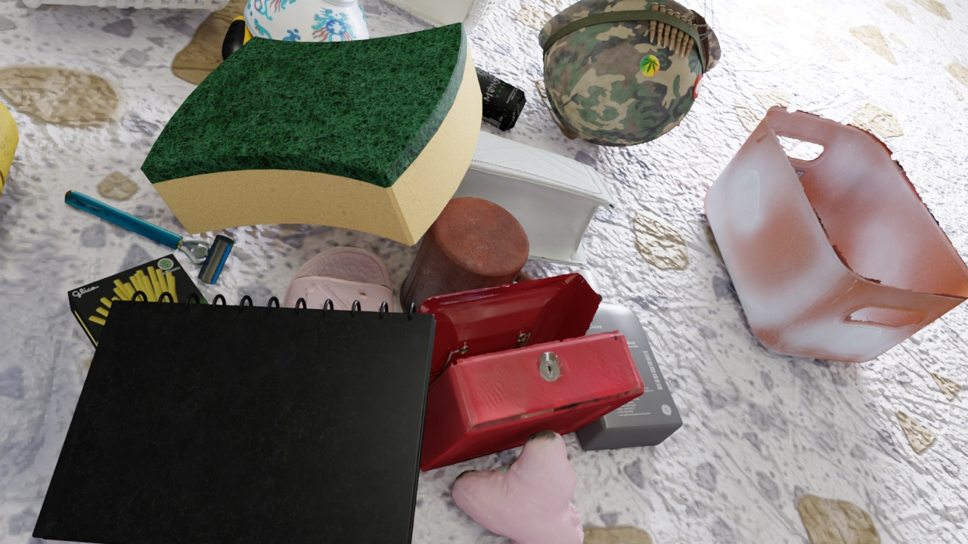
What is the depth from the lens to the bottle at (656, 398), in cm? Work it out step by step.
Edges: (610, 302), (610, 450)
Actual size across the view ≈ 13.8 cm
Size in the image = 450 − 302 = 148 px
Focal length ≈ 690 px
Depth = focal length × actual size / size in the image = 690 × 13.8 / 148 = 64.3 cm
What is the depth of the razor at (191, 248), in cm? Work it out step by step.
Edges: (66, 191), (225, 263)
Actual size across the view ≈ 14.7 cm
Size in the image = √((225 − 66)² + (263 − 191)²) = 175 px
Depth = focal length × actual size / size in the image = 690 × 14.7 / 175 = 58.0 cm
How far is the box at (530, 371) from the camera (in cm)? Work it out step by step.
Edges: (422, 438), (641, 378)
Actual size across the view ≈ 17.9 cm
Size in the image = √((641 − 422)² + (438 − 378)²) = 227 px
Depth = focal length × actual size / size in the image = 690 × 17.9 / 227 = 54.4 cm
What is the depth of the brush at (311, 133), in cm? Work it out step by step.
Edges: (143, 161), (479, 137)
Actual size across the view ≈ 28.9 cm
Size in the image = √((479 − 143)² + (161 − 137)²) = 337 px
Depth = focal length × actual size / size in the image = 690 × 28.9 / 337 = 59.2 cm
